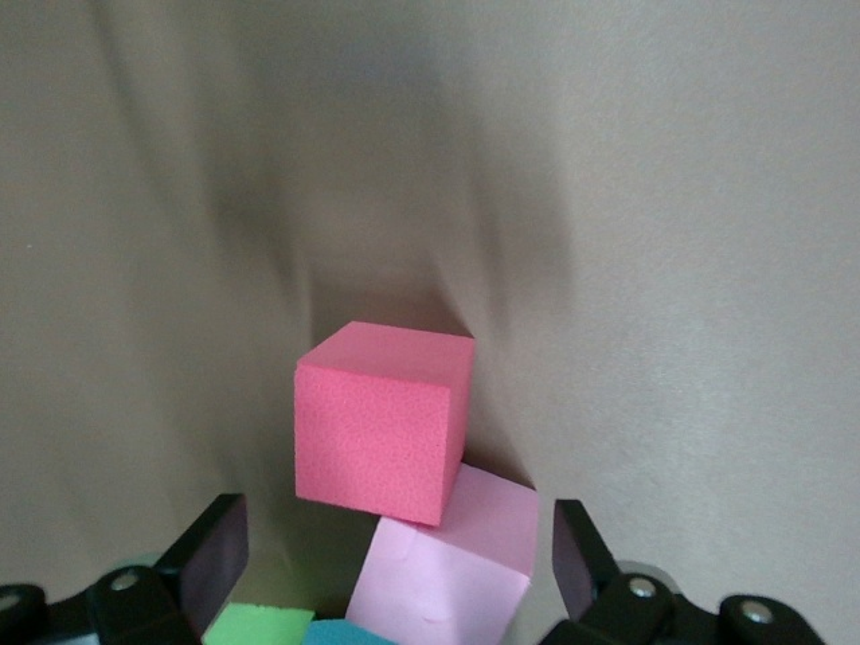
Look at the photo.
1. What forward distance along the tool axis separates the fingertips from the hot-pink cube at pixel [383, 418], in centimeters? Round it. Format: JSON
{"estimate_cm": 3}
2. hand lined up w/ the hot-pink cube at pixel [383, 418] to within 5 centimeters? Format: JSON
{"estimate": true}
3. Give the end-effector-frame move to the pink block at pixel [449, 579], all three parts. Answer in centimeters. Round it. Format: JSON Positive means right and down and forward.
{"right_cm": 2, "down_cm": 4, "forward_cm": 4}
